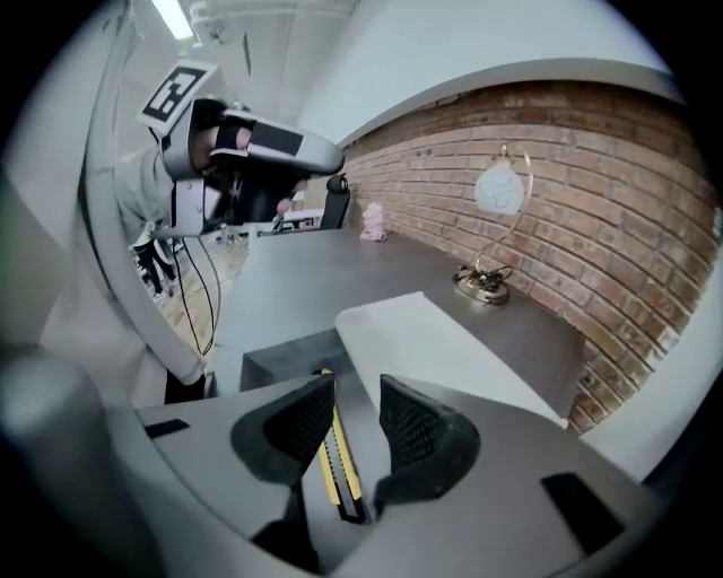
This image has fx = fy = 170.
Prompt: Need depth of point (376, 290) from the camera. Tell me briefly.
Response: Somewhere near 42.1 centimetres.

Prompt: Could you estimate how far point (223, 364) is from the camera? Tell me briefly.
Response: Estimated at 22.1 centimetres.

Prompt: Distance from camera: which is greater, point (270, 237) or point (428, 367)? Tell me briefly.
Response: The farther one is point (270, 237).

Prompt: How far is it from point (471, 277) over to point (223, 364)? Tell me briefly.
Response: Somewhere around 61.6 centimetres.

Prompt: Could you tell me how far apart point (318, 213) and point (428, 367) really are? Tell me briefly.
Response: Roughly 192.4 centimetres.

